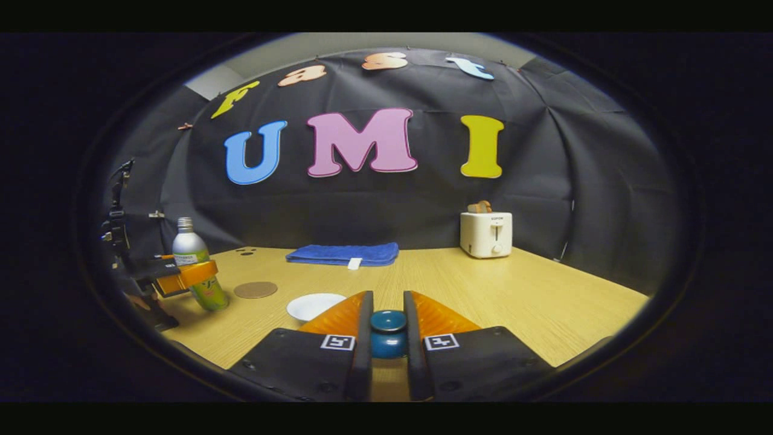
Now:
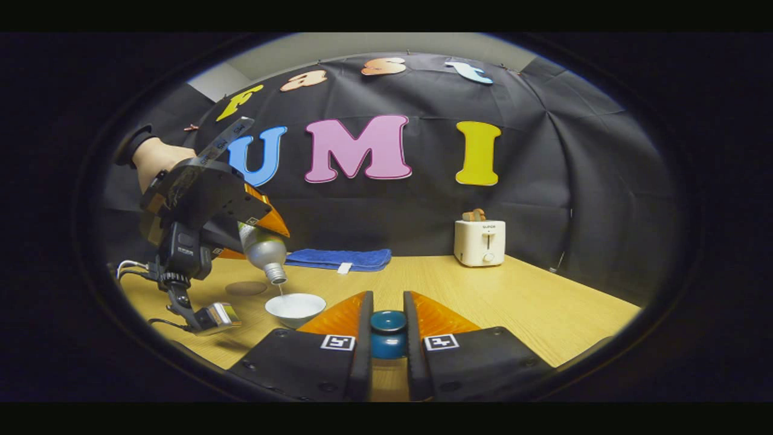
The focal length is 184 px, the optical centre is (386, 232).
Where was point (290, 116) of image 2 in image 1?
[290, 110]
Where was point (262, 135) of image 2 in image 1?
[261, 130]
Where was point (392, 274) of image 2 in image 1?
[402, 268]
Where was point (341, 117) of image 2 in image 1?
[344, 110]
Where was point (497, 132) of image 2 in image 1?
[501, 126]
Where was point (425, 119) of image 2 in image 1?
[429, 112]
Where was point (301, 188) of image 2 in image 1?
[304, 183]
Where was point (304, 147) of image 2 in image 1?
[305, 141]
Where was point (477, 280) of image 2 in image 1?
[486, 271]
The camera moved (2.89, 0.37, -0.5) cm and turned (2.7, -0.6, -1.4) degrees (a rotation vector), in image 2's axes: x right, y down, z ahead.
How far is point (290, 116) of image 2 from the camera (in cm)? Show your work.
In image 1: (290, 110)
Lens distortion: too large to triangulate
Estimated depth ~ 48.9 cm
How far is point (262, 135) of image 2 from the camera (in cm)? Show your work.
In image 1: (261, 130)
Lens distortion: too large to triangulate
Estimated depth ~ 50.7 cm
